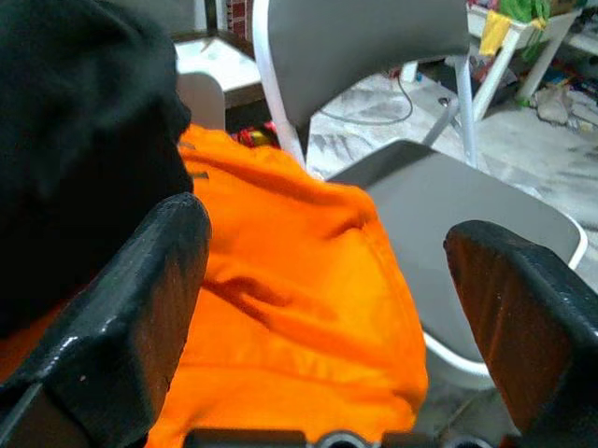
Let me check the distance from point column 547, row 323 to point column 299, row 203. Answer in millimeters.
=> Around 230 mm.
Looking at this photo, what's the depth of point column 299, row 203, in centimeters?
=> Approximately 28.8 cm.
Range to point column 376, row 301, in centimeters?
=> Point column 376, row 301 sits about 25.3 cm away.
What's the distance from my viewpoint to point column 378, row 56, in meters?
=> About 0.524 m.
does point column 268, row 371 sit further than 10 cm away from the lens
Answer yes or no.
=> yes
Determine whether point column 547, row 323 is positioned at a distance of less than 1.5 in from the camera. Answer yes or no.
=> no
